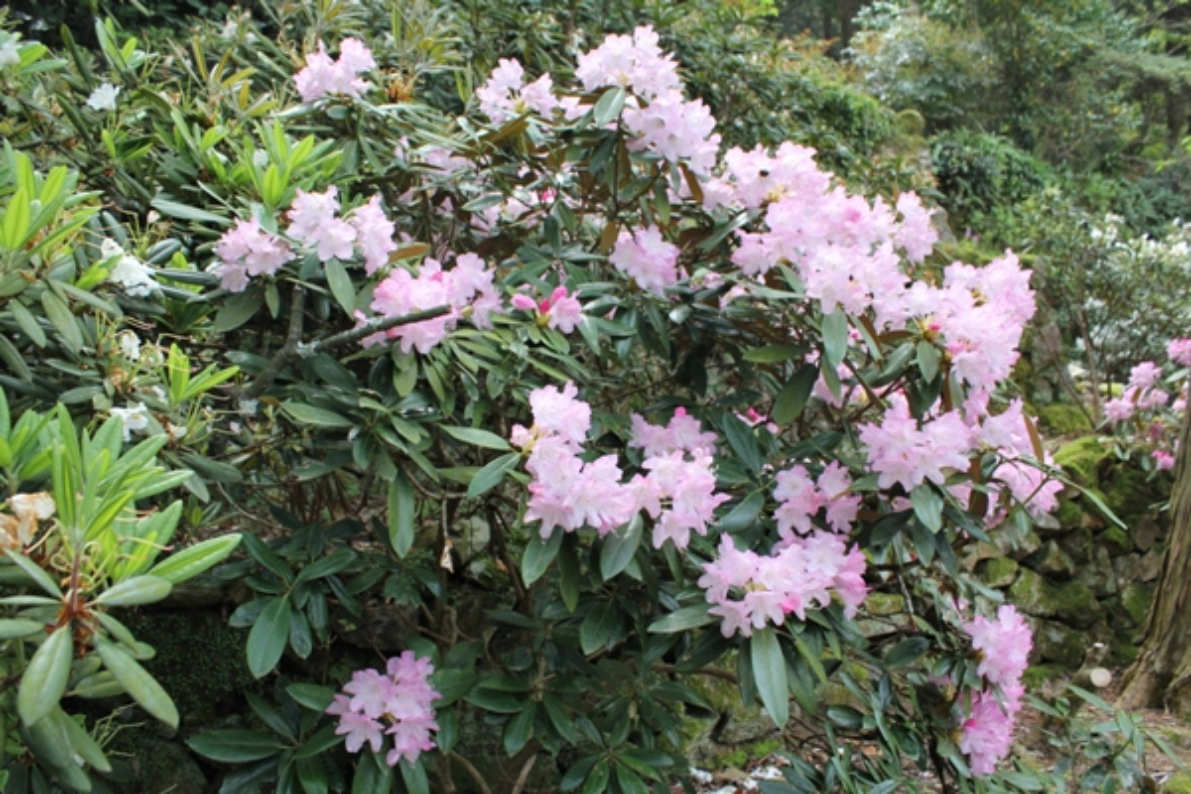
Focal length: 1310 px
In the actual world, the branch at x=328, y=342 is how far from pixel x=396, y=135 in meters? -> 0.52
In the actual world, the green leaf at x=235, y=745 is how far from the pink rhododendron flower at x=390, y=709 in meters? -> 0.23
In the actual world, pixel x=104, y=376 is how far from pixel x=264, y=648 in meters? -> 0.40
depth from camera for the green leaf at x=235, y=745
Use meters. -> 1.81
What's the depth of the pink rhododendron flower at x=390, y=709 in this frame in meters? -> 1.77
what depth is pixel x=832, y=469 at
Use meters. -> 1.82
Tell me the distance from the camera to the branch at x=328, y=342. Use meters. -> 1.67
